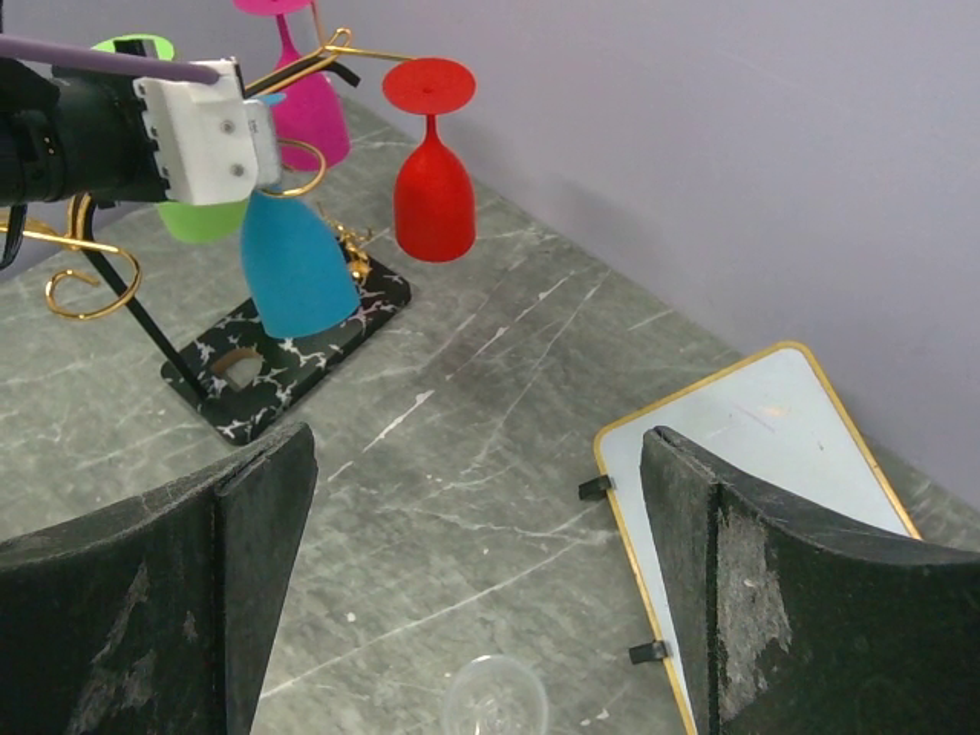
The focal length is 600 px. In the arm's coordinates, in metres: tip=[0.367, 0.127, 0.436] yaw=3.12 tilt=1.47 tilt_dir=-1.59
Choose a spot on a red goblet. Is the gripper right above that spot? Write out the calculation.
Red goblet: at (434, 187)
Spot straight below the gripper: (500, 662)
Gap right in the picture ≈ -0.061 m
Gap up in the picture ≈ 0.360 m
Picture right, in the arm's axes = (cos(yaw), sin(yaw)) = (cos(3.12), sin(3.12)) = (-1.000, 0.022)
Picture up, in the arm's axes = (-sin(yaw), cos(yaw)) = (-0.022, -1.000)
Move = gap right · picture right + gap up · picture up = -0.061 · (-1.000, 0.022) + 0.360 · (-0.022, -1.000) = (0.053, -0.361) m
Target = tip + move = (0.367, 0.127) + (0.053, -0.361) = (0.420, -0.234) m
Distance to move = √(0.053² + (-0.361)²) = 0.365 m
Lined up (within 0.02 m)? 0.365 ≥ 0.02, so no
